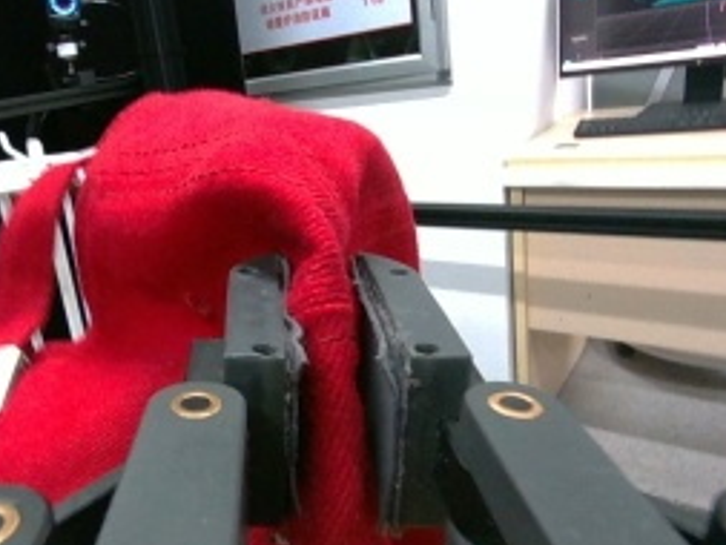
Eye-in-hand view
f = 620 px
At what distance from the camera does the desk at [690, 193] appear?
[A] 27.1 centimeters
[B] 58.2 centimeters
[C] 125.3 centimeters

[C]

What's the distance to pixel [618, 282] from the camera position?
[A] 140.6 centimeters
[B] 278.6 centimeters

[A]

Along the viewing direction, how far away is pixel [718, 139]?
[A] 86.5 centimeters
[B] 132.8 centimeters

[B]

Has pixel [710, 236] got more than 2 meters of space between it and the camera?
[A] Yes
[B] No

[B]

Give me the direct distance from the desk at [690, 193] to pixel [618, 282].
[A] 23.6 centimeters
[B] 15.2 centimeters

[A]

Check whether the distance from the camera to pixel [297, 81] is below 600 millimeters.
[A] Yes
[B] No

[B]

